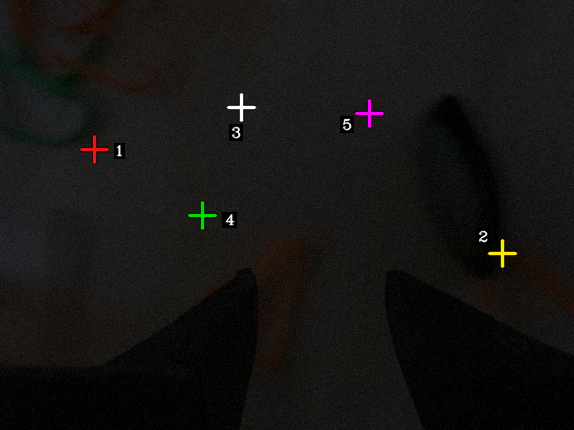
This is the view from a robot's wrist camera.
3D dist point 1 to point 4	2.1 inches
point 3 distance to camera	5.7 inches
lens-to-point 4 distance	6.0 inches
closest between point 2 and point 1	point 2
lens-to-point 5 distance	5.3 inches
